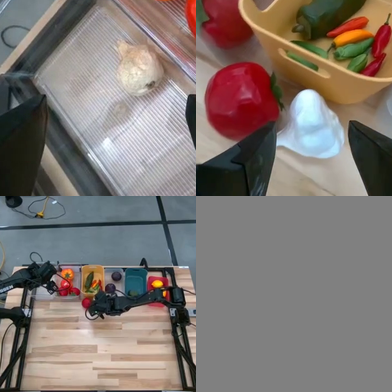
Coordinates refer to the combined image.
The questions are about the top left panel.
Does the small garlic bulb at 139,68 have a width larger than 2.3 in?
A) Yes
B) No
B
